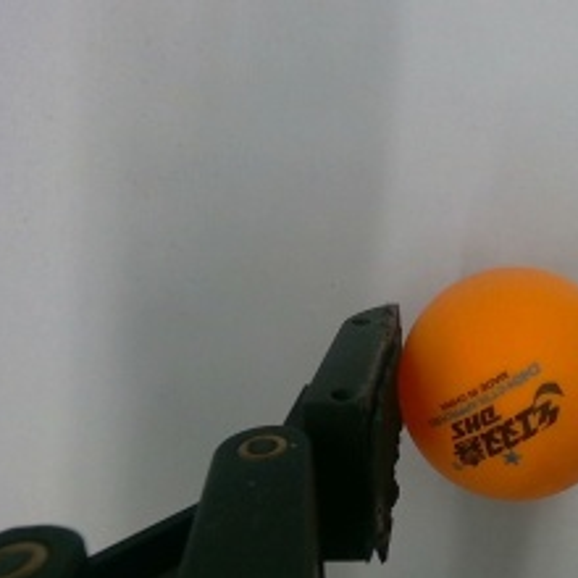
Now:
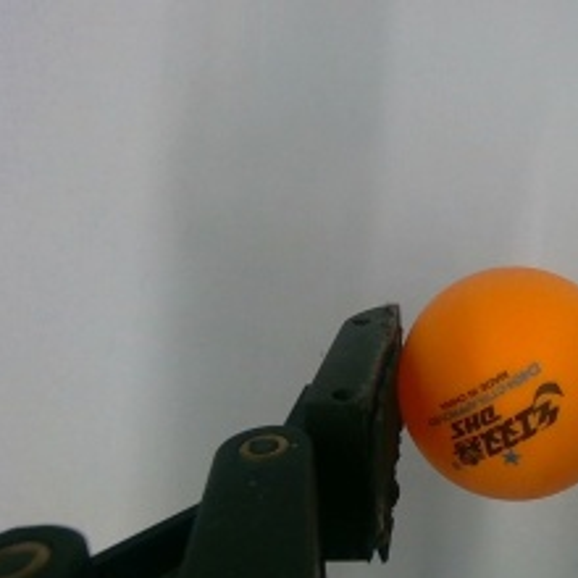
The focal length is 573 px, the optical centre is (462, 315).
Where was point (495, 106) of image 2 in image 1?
[559, 81]
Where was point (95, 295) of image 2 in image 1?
[17, 327]
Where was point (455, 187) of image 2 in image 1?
[503, 192]
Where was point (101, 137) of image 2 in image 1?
[17, 114]
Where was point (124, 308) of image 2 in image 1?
[56, 345]
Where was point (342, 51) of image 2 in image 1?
[350, 0]
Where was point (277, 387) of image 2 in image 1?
hidden
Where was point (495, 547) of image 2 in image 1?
out of view
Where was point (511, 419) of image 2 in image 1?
moved
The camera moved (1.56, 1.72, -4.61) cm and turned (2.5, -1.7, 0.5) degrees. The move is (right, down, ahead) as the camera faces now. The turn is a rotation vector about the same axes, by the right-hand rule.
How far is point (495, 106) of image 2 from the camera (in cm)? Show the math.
Match in image 1: (559, 81)
Lens distortion: small
Without the rotation = (559, 81) rotated by (-2.5, 1.7, -0.5) degrees = (573, 108)
Parallax in x = 573 - 495 = 78 px
Pixels from centre = 573 - 462 = 111 px
Depth = (focal length × move right - pixels from centre × move ahead) / parallax = (573 × 1.56 - 111 × (-4.61)) / 78 = (893.88 - (-511.71)) / 78 = 1405.59 / 78 = 18.0 cm
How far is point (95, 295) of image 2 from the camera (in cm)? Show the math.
Match in image 1: (17, 327)
Lens distortion: too large to triangulate
Estimated depth ≈ 19.7 cm
